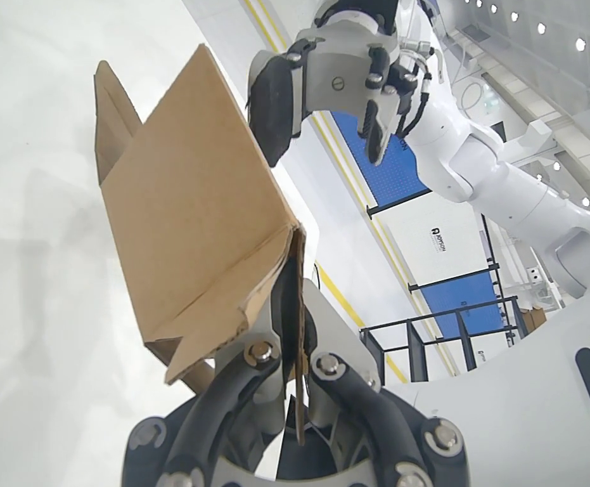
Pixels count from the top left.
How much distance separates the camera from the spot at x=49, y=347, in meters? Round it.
0.23 m
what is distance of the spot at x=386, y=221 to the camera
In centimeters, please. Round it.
367 cm
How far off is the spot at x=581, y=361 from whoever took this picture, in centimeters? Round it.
32 cm
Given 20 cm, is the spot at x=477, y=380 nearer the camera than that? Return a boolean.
false
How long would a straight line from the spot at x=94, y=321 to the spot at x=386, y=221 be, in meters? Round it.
3.66 m
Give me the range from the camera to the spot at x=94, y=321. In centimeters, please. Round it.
26 cm
